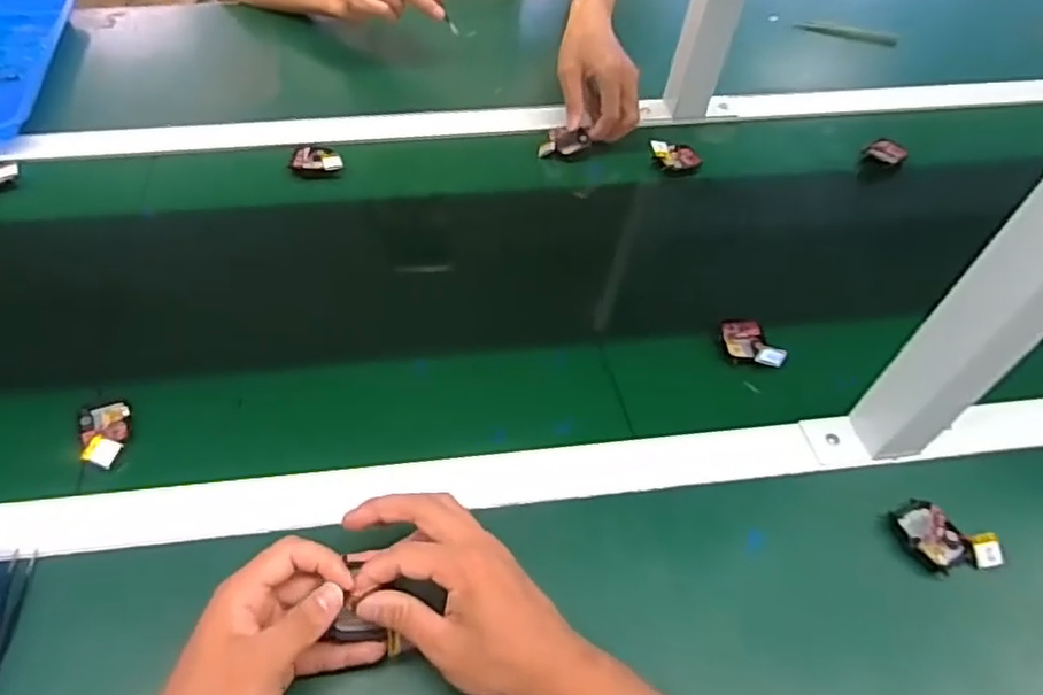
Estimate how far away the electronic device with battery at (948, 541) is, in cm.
49.6
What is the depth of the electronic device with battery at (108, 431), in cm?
54.3
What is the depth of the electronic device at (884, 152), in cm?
80.4
